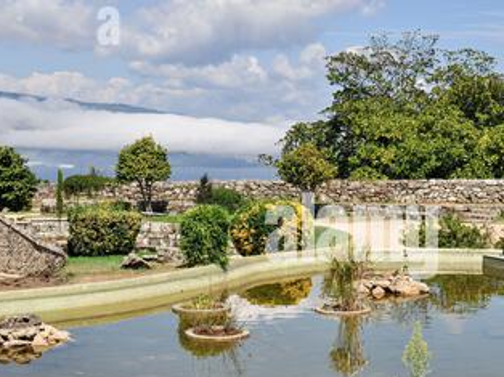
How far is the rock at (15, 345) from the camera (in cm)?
969.5
